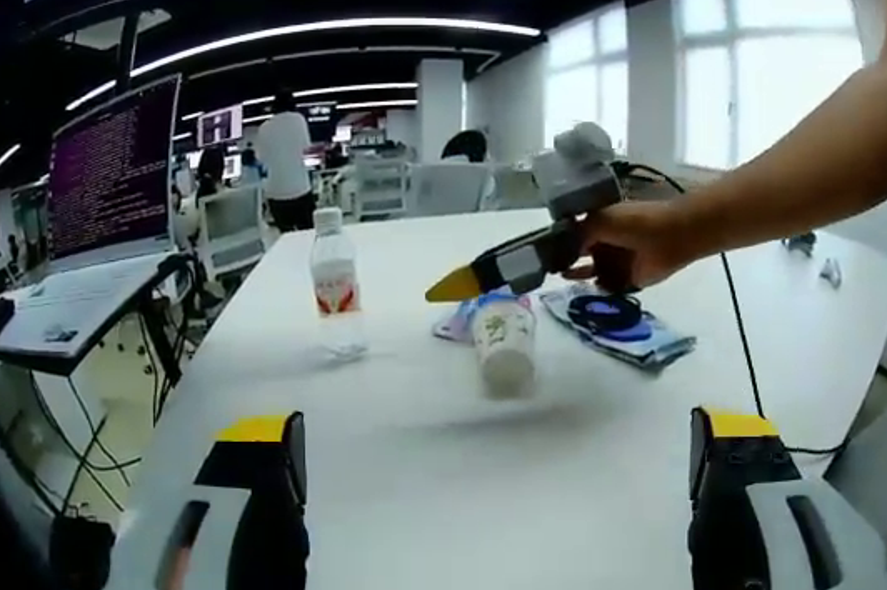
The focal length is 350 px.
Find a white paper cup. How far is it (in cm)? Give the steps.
Position in the image: (502, 325)
Endpoints: (476, 348), (532, 348)
Size in pixels = 532 - 476 = 56 px
True size: about 5.7 cm
Distance from the camera = focal length * true size / size in pixels = 350 * 5.7 / 56 = 35.6 cm
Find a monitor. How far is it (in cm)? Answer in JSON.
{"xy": [220, 125], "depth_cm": 238.5}
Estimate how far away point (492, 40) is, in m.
5.007
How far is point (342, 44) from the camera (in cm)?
417.7
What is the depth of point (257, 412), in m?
0.285
